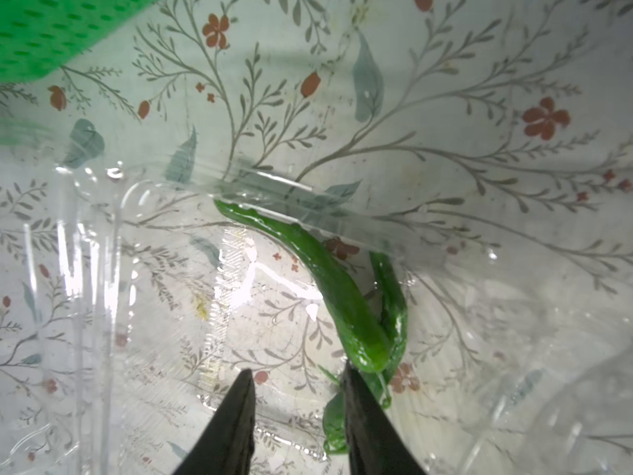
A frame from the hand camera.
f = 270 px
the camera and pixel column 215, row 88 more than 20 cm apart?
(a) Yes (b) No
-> (b)
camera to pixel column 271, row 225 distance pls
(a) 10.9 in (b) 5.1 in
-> (b)
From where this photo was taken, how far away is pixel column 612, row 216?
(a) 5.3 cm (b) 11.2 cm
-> (b)
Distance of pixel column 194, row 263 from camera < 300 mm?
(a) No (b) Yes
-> (b)
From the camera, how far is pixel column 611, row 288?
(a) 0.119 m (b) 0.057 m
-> (a)
